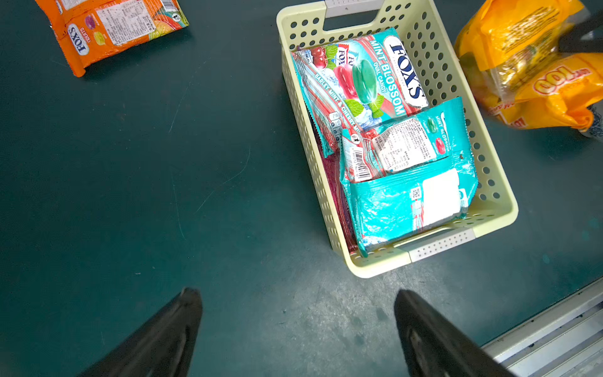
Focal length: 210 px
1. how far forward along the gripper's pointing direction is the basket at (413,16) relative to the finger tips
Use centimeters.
Moving straight along its axis, the tool tip reaches the level of the basket at (413,16) after 30.0 centimeters.
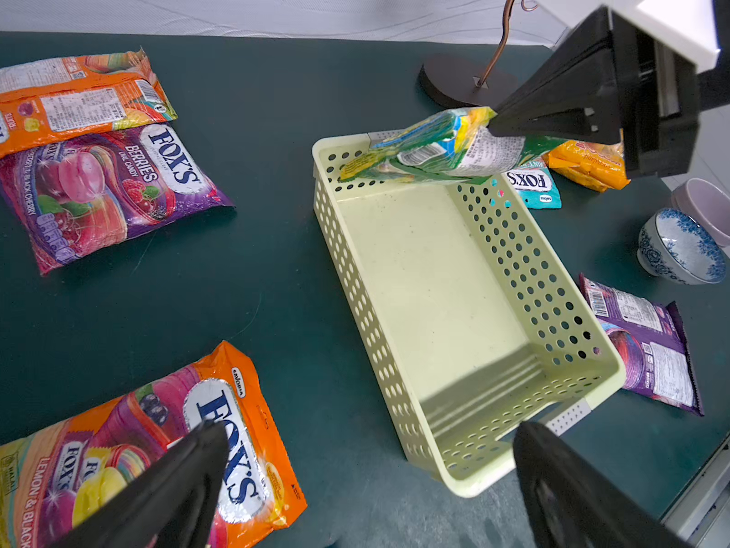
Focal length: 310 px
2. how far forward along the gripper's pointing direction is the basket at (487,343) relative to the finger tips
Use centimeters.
Moving straight along its axis, the tool tip reaches the level of the basket at (487,343) after 20.1 centimeters.
